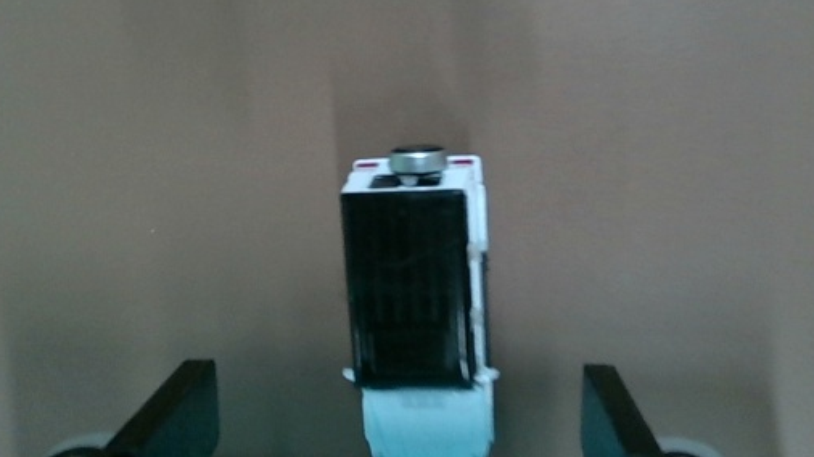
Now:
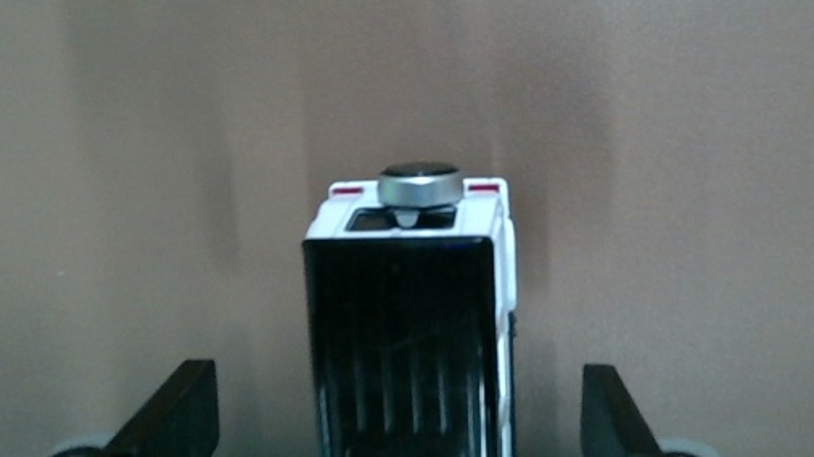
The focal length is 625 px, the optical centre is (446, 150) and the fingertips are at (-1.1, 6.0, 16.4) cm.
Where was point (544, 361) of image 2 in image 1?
[510, 289]
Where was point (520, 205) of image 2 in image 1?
[489, 175]
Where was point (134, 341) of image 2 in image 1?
[191, 293]
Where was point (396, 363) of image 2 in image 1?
[403, 275]
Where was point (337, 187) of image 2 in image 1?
[359, 163]
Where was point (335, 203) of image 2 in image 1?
[359, 172]
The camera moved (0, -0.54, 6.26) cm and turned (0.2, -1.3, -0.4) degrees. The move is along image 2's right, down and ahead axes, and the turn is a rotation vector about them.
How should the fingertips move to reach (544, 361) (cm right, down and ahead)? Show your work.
In image 1: (510, 289)
Lens distortion: small
Without the rotation = (510, 289) rotated by (-0.2, 1.3, 0.4) degrees = (523, 292)
Shift in y = 292 - 361 = -69 px
Pixels from centre = 292 - 150 = 142 px
Depth = (focal length × move down - pixels from centre × move ahead) / shift = (625 × (-0.54) - 142 × 6.26) / (-69) = (-337.5 - 888.92) / (-69) = -1226.42 / (-69) = 17.8 cm
Right of the camera = (x - centre x) × depth / focal length = (544 - 446) × 17.8 / 625 = 2.8 cm
Down from the camera = (y - centre y) × depth / focal length = (361 - 150) × 17.8 / 625 = 6.0 cm
Offset = (right, down, depth) - fingertips = (2.8, 6.0, 17.8) - (-1.1, 6.0, 16.4) = (3.9, 0.0, 1.4) cm
Between the fingers? maybe
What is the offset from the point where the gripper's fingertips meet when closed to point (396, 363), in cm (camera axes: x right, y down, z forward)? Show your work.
In image 1: (403, 275)
Lens distortion: small
Without the rotation = (403, 275) rotated by (-0.2, 1.3, 0.4) degrees = (416, 277)
Shift in y = 277 - 363 = -86 px
Pixels from centre = 277 - 150 = 127 px
Depth = (focal length × move down - pixels from centre × move ahead) / shift = (625 × (-0.54) - 127 × 6.26) / (-86) = (-337.5 - 795.02) / (-86) = -1132.52 / (-86) = 13.2 cm
Right of the camera = (x - centre x) × depth / focal length = (396 - 446) × 13.2 / 625 = -1.1 cm
Down from the camera = (y - centre y) × depth / focal length = (363 - 150) × 13.2 / 625 = 4.5 cm
Offset = (right, down, depth) - fingertips = (-1.1, 4.5, 13.2) - (-1.1, 6.0, 16.4) = (0.0, -1.5, -3.2) cm
Between the fingers? no
